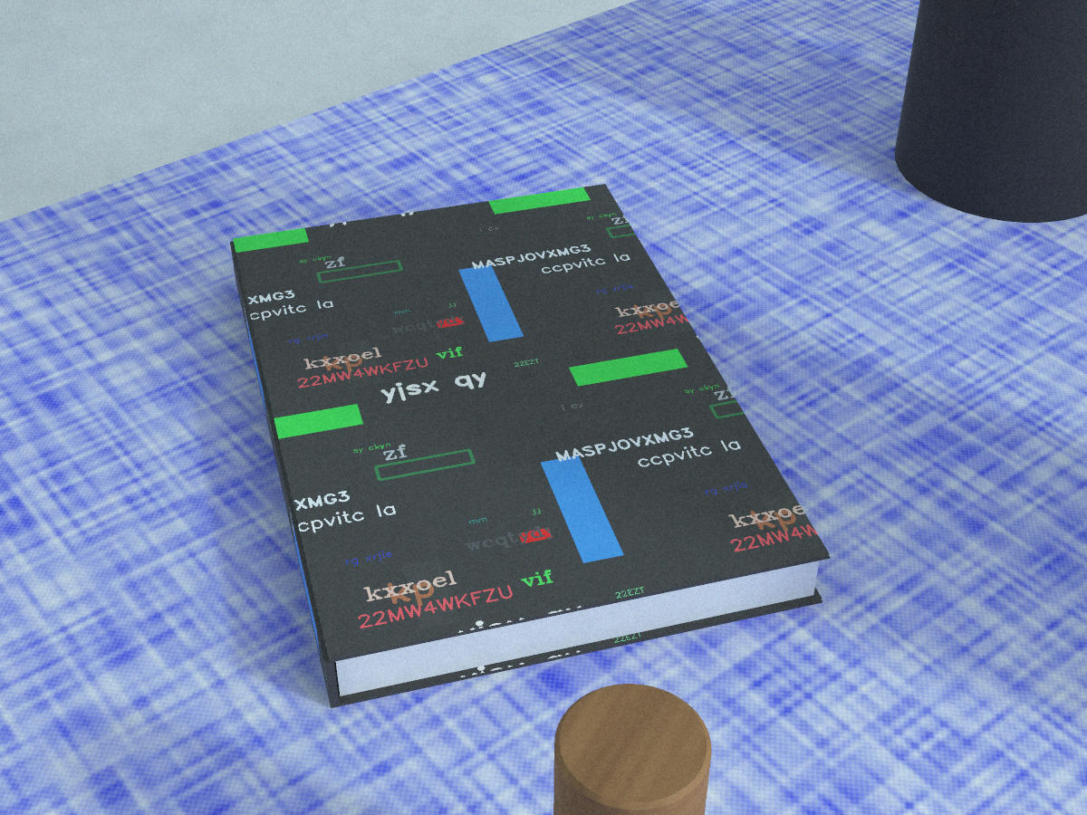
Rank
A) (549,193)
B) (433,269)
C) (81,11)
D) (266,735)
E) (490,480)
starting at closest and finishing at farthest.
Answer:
(266,735) → (490,480) → (433,269) → (549,193) → (81,11)

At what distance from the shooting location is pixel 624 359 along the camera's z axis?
410 millimetres

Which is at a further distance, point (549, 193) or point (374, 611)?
point (549, 193)

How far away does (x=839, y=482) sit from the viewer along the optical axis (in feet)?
1.30

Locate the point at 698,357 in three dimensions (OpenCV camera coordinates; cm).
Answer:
(4.2, -1.4, 41.1)

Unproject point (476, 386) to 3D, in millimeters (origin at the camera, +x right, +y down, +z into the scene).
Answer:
(-18, -6, 401)

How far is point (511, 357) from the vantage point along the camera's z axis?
411 millimetres

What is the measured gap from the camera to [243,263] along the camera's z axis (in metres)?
0.45

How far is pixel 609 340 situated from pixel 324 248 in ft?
0.31

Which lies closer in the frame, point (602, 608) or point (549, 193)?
point (602, 608)

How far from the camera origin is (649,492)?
369mm

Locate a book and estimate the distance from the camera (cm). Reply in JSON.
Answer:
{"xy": [505, 444], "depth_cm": 38.3}

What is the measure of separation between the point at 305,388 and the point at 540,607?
3.92 inches

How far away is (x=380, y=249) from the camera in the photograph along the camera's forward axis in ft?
1.48

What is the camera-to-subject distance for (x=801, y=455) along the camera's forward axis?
1.324 ft

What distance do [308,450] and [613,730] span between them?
158mm

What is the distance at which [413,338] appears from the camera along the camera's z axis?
0.42 metres

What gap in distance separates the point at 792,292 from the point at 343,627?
194mm
